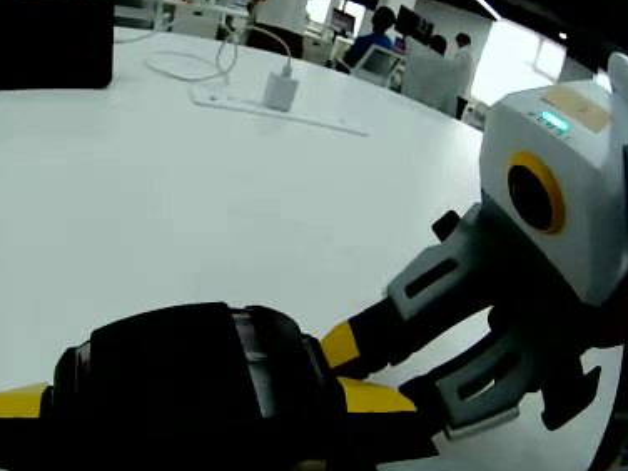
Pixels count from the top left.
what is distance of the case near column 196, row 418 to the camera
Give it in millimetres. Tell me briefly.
Roughly 66 mm from the viewpoint.
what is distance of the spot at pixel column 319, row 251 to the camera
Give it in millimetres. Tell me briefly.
Roughly 275 mm from the viewpoint.
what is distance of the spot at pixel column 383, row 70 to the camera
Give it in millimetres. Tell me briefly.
Roughly 2667 mm from the viewpoint.
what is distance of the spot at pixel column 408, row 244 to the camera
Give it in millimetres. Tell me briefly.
Roughly 343 mm from the viewpoint.
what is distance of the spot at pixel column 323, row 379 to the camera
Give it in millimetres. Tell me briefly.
Roughly 96 mm from the viewpoint.
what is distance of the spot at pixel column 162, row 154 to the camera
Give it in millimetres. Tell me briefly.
Roughly 293 mm from the viewpoint.
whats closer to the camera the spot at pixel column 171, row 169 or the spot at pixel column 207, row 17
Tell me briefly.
The spot at pixel column 171, row 169, I think.
